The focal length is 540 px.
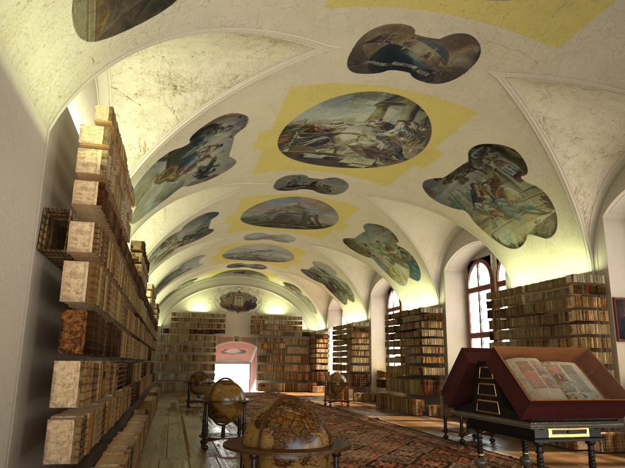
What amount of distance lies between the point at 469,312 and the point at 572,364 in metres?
14.3

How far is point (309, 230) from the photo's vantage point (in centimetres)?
2326

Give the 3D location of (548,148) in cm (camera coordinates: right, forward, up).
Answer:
(522, 1197, 214)

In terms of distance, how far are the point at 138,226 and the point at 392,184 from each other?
299 inches

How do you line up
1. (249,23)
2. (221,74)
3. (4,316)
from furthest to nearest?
(221,74), (249,23), (4,316)

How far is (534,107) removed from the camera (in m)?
11.2

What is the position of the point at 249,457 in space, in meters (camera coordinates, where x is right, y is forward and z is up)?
(-0.57, 4.92, -1.93)

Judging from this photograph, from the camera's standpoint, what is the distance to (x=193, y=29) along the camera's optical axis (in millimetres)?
7402

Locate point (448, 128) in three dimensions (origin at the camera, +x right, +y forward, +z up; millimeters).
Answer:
(3233, 12824, 2751)

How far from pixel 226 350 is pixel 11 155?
108 ft

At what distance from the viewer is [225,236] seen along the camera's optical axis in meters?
23.7

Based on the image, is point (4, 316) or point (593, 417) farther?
point (593, 417)

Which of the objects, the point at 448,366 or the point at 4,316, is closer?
the point at 4,316

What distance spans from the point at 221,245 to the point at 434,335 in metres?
11.1

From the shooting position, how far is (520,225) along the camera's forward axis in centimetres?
1462

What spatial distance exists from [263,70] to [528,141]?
6.20 m

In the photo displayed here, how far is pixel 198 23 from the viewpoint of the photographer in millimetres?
7352

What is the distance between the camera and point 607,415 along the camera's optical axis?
567 cm

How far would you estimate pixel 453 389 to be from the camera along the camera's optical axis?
6792 millimetres

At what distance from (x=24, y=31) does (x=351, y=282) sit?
23.6 meters

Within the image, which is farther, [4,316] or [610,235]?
[610,235]

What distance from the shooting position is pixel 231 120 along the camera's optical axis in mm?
11459

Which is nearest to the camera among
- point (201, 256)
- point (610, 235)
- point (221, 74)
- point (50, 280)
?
point (50, 280)
